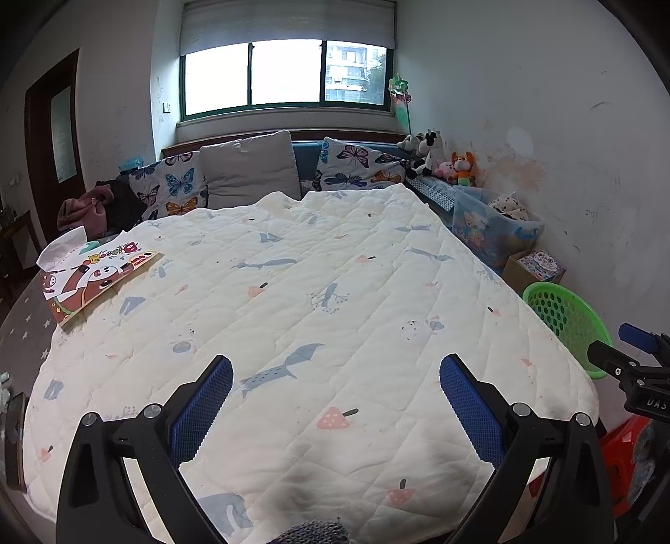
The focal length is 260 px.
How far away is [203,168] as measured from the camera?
1.358 m

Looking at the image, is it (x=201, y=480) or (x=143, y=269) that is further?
(x=143, y=269)

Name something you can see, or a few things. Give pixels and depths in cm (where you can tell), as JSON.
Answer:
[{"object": "picture book", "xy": [98, 280]}, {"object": "quilt", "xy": [335, 293], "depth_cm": 34.2}]

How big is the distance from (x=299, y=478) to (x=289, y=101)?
2.640 meters

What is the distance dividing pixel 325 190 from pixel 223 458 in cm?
155.3

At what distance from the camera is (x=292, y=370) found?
0.803 feet

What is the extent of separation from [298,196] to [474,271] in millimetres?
1368

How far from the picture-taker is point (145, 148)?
1303 millimetres

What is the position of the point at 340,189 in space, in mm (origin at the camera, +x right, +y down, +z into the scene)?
(39, -590, 1521)

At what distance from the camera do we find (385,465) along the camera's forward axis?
16.8 centimetres

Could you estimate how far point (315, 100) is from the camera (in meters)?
2.006

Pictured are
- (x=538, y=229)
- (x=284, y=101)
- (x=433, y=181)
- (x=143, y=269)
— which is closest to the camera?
(x=143, y=269)

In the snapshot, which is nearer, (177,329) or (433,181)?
(177,329)

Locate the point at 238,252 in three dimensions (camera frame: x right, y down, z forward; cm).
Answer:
(-16.6, -5.6, 42.3)

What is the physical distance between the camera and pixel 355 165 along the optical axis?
1520mm

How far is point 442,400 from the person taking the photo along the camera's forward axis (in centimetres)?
21.7

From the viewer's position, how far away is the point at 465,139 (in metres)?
1.297

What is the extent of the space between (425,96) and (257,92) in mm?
1500
